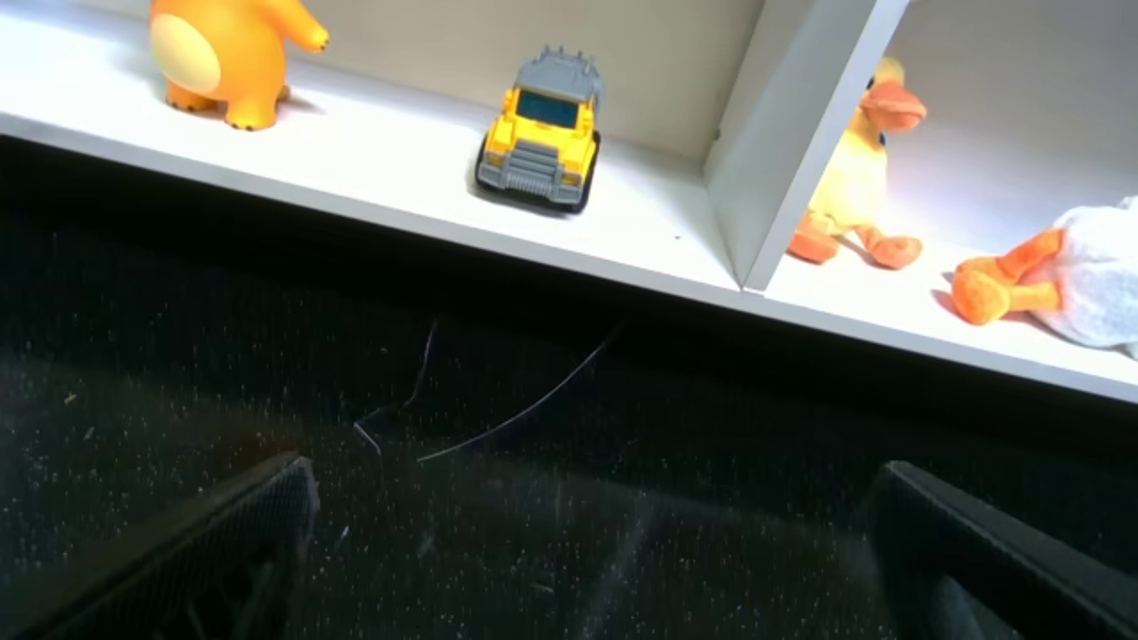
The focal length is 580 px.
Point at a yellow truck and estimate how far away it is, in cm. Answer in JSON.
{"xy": [543, 139], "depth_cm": 29.3}
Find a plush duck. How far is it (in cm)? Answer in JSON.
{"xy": [854, 178], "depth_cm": 34.2}
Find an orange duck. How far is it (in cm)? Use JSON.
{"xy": [223, 54], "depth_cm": 29.4}
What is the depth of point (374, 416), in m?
0.299
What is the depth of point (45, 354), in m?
0.283
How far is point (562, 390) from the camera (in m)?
0.349
